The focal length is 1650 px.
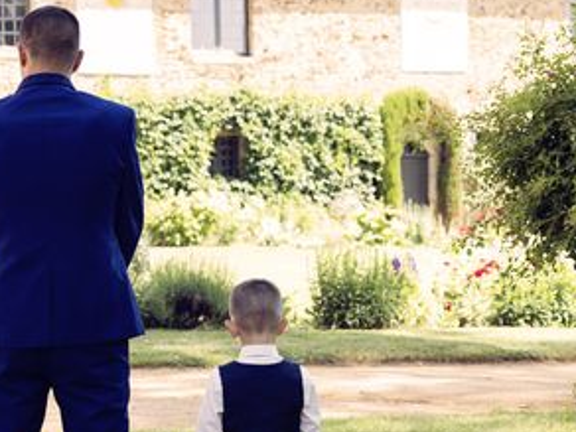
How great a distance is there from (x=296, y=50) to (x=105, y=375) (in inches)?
1042

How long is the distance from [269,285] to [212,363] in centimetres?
753

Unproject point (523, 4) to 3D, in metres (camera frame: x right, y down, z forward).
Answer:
(4.58, -4.10, 32.43)

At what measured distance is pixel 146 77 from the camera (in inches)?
1167

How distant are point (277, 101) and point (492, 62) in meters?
4.66

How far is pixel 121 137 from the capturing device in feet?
14.9

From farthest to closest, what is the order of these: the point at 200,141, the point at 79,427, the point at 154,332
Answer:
the point at 200,141 > the point at 154,332 > the point at 79,427

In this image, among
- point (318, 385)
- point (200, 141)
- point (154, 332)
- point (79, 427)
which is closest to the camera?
point (79, 427)

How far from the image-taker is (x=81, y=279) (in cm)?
443

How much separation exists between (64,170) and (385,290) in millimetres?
10724

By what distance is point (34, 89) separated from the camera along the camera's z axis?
14.9ft

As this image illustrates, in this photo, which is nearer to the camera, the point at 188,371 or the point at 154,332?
the point at 188,371

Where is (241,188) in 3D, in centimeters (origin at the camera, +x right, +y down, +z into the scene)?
(-84, -50, 2999)

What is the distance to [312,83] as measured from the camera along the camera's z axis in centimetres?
3090

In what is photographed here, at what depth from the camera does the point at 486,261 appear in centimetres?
1634

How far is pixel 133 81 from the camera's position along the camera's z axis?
2959cm

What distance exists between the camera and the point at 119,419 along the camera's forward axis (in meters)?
4.46

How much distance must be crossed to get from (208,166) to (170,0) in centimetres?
307

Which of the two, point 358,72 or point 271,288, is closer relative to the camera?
point 271,288

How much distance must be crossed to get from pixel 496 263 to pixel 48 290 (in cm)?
1073

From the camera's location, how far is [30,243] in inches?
174

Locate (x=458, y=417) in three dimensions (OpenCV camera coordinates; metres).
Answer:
(0.99, 1.17, 9.59)

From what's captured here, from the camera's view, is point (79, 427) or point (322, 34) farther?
point (322, 34)
